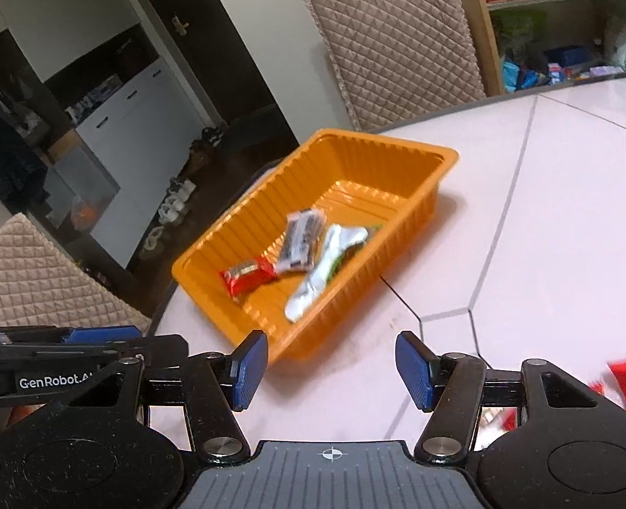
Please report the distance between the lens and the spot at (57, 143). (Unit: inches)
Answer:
I'd say 71.2 inches.
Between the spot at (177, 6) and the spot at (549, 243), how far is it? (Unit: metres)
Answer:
The distance is about 3.136 metres.
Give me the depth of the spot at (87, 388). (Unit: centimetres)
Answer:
Depth: 7.3 centimetres.
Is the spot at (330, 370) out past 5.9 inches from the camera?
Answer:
Yes.
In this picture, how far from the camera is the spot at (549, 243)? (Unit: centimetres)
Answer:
The camera is 30.1 centimetres from the spot at (549, 243).
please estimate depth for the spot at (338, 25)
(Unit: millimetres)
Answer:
Somewhere near 924 millimetres.
